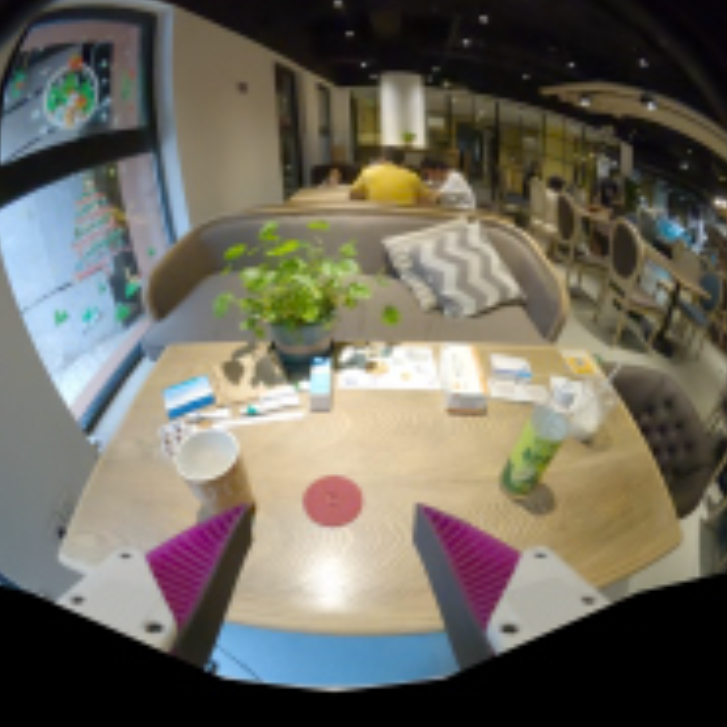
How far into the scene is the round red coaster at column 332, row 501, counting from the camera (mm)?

about 488 mm

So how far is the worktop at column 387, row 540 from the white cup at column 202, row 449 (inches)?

about 11.4 in

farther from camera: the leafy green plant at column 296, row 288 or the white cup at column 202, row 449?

the leafy green plant

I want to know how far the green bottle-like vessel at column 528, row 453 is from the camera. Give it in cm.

about 43.2 cm

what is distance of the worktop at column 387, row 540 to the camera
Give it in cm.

about 43.6 cm

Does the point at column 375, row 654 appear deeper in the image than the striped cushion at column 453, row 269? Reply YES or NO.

NO

